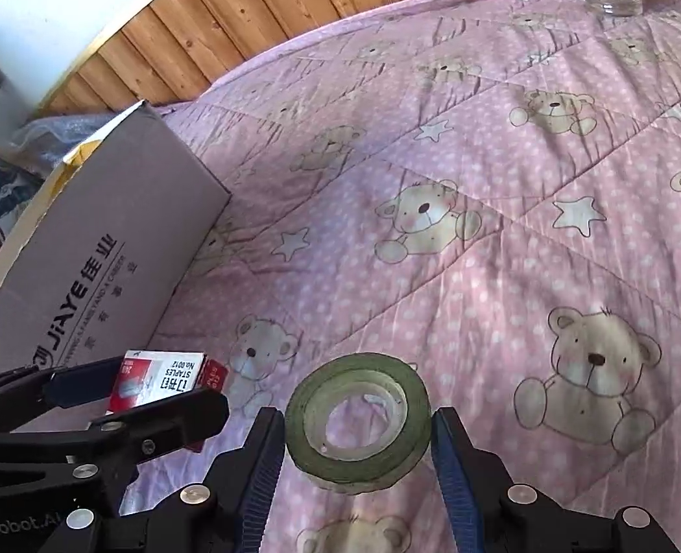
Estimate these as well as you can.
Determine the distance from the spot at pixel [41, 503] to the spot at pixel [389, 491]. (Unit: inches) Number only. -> 5.0
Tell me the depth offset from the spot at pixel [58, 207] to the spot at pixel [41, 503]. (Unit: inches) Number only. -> -5.8
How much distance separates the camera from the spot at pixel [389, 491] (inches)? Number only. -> 5.6
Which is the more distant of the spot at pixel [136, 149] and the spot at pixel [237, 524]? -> spot at pixel [136, 149]
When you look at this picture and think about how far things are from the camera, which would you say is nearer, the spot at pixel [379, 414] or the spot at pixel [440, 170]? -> spot at pixel [379, 414]
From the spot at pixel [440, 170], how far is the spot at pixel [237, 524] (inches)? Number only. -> 8.8
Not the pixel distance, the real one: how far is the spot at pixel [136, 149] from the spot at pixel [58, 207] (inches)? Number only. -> 2.9
